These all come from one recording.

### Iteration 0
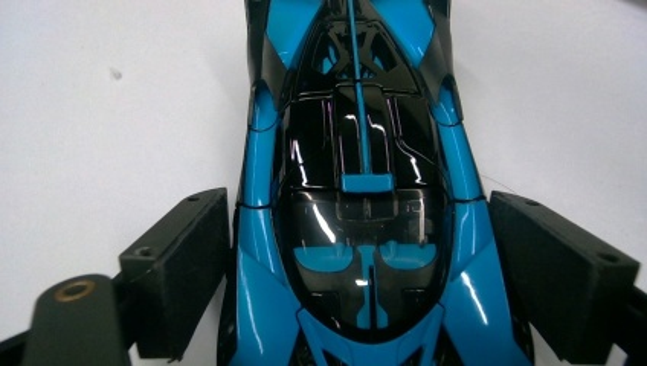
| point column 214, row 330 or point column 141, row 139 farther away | Point column 141, row 139. |

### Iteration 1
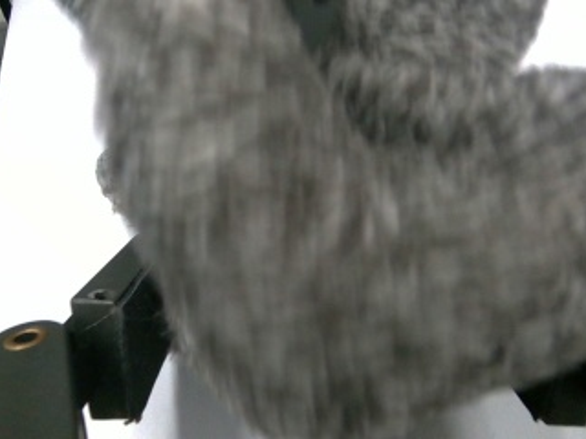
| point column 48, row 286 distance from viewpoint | 114 mm. |
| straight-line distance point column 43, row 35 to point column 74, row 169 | 76 mm. |
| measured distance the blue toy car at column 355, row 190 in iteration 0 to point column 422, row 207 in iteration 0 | 15 mm. |
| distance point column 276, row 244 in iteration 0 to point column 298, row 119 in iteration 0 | 29 mm. |
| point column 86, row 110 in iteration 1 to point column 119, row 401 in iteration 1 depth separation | 80 mm. |
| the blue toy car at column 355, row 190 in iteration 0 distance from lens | 70 mm. |
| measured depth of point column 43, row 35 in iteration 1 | 166 mm. |
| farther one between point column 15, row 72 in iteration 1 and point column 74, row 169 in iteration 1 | Point column 15, row 72 in iteration 1. |
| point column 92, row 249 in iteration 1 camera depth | 119 mm. |
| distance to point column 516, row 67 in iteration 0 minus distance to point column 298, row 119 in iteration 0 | 59 mm. |
